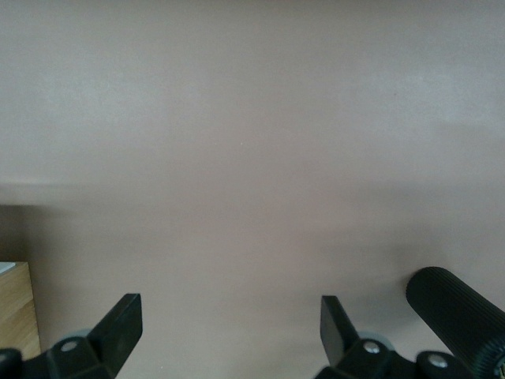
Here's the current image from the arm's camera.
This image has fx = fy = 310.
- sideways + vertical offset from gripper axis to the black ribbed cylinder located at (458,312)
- right by 0.316 metres; down by 0.152 metres
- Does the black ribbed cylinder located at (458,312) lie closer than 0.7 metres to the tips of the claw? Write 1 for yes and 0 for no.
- 1
